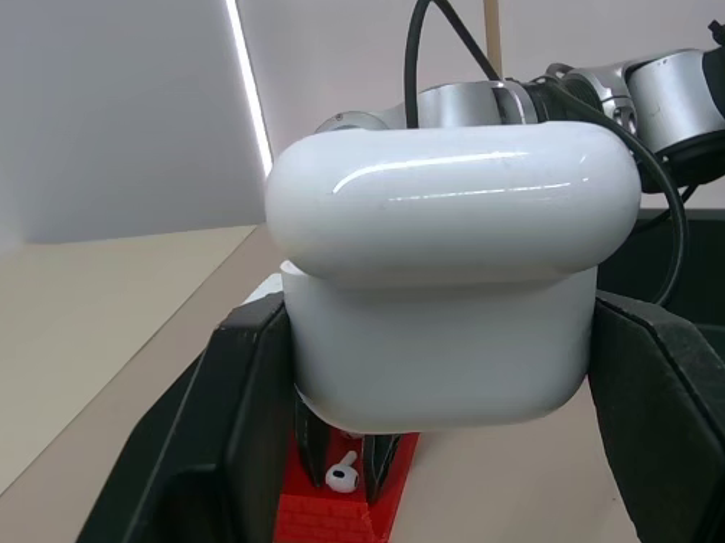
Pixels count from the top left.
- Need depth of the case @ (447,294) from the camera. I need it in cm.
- 8.5 centimeters.
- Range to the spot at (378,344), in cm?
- 8.9 centimeters.
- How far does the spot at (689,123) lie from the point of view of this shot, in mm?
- 286 millimeters.
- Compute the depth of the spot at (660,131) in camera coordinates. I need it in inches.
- 11.5 inches.
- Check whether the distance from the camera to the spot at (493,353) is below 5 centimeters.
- No.
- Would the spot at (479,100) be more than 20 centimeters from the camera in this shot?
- Yes.
